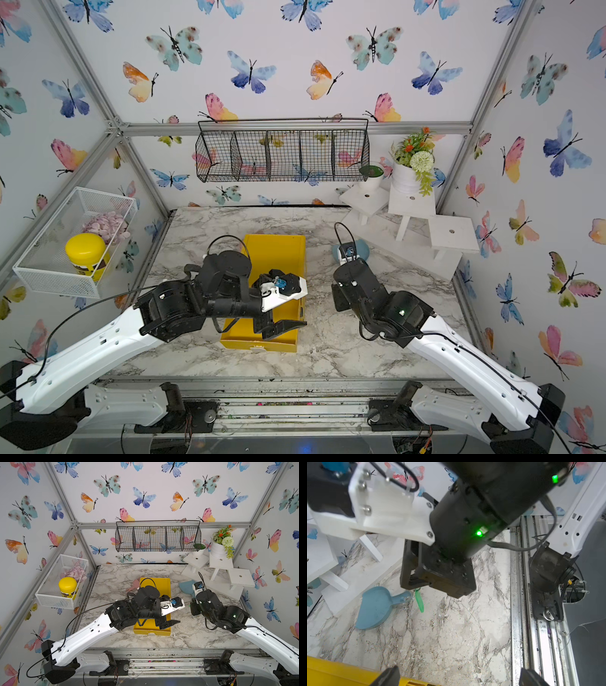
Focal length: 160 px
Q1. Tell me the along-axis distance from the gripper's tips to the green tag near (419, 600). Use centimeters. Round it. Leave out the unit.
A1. 36

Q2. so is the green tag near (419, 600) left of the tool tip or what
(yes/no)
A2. yes

